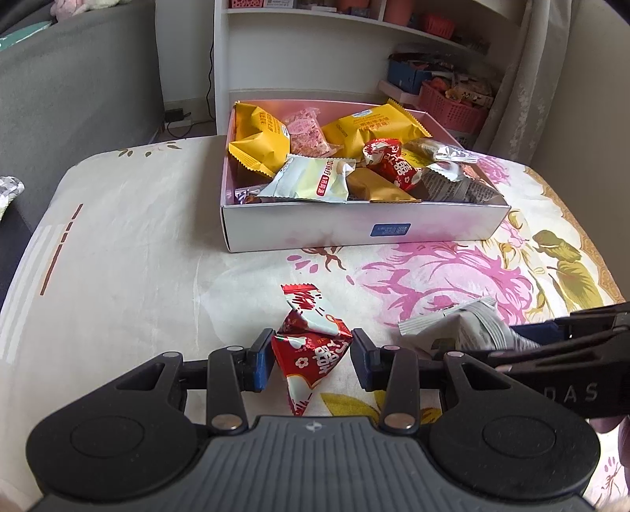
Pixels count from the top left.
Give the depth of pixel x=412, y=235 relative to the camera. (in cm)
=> 23 centimetres
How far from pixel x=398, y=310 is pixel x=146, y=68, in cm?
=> 94 centimetres
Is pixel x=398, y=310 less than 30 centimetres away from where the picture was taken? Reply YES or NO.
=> YES
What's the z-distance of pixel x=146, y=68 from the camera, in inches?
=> 24 inches
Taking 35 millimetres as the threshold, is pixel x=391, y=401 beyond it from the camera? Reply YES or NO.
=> YES
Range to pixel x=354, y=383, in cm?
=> 17 centimetres
